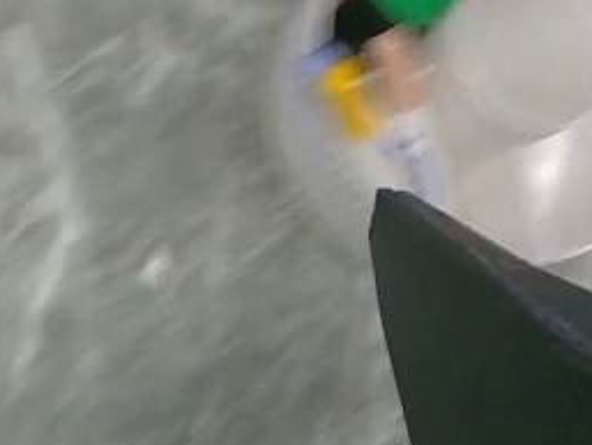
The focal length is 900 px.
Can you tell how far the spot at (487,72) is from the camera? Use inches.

13.0 in

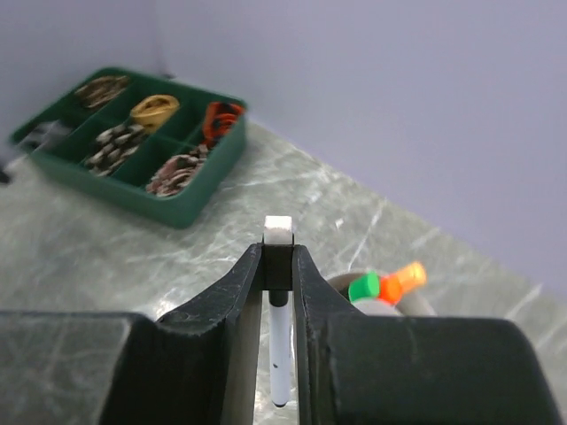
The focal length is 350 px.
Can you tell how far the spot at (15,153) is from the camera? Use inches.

24.4 in

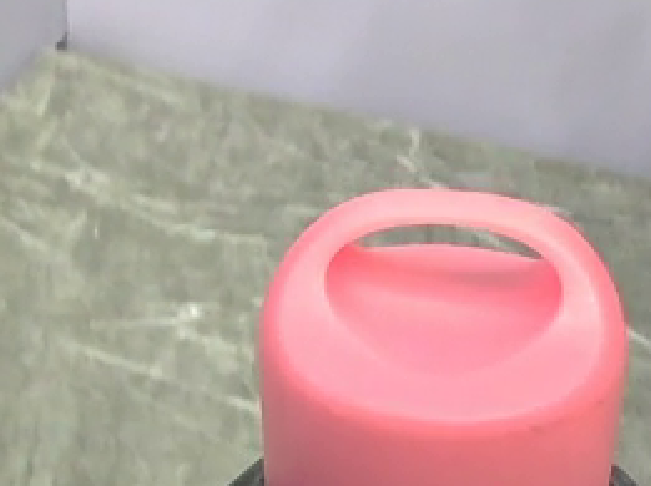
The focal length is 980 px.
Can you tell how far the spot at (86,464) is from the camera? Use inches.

14.3 in

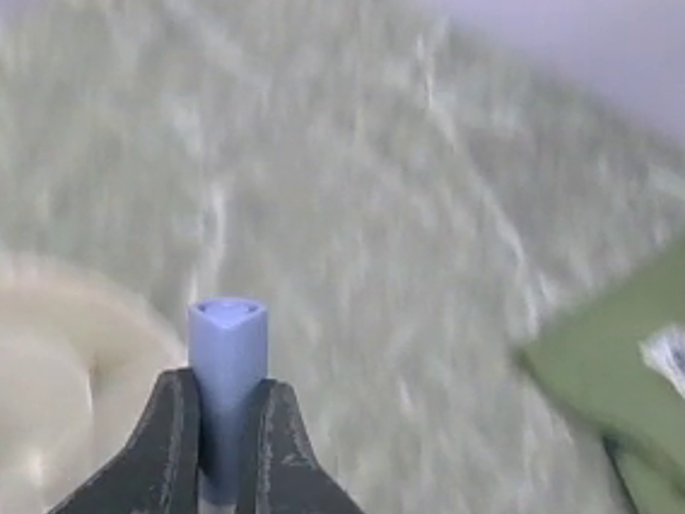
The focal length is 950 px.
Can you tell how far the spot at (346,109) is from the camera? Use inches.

24.1 in

